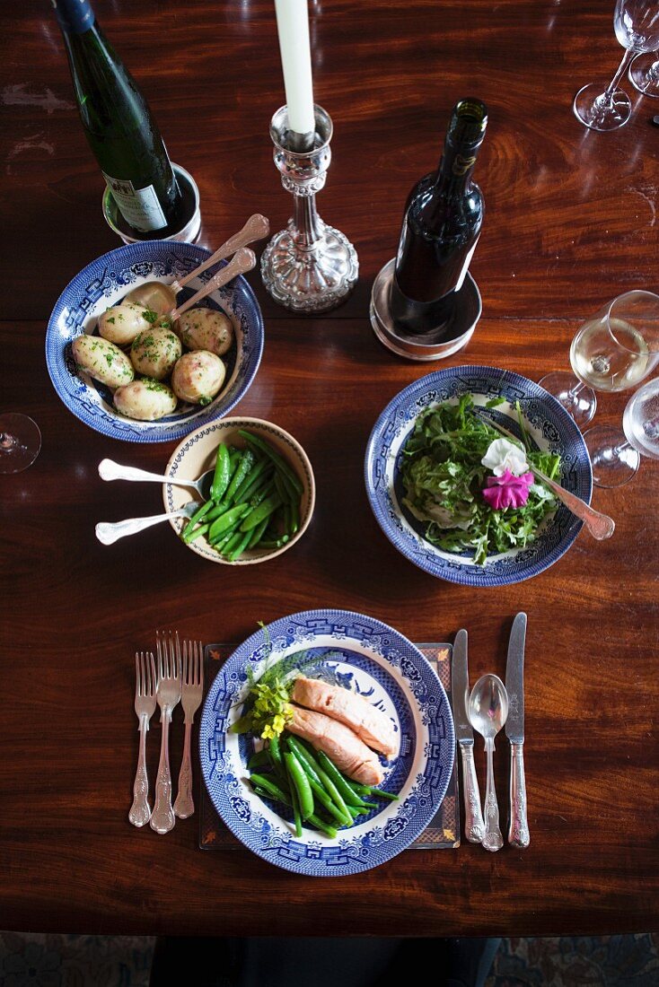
The physical width of the silver knife @ (x=515, y=733) comes out to 1.6 centimetres.
Measured end to end, the silver knife @ (x=515, y=733) is approximately 23.4 centimetres.
The blue and white dinner plate @ (x=375, y=681) measures 26.7 centimetres across.
The real-world width of the square placemat @ (x=432, y=832) is close to 25.5 centimetres.
The dark red wine bottle @ (x=441, y=227) measures 7.2 centimetres across.
Based on the photo, the length of the silver fork @ (x=166, y=711) is estimated at 20.7 centimetres.
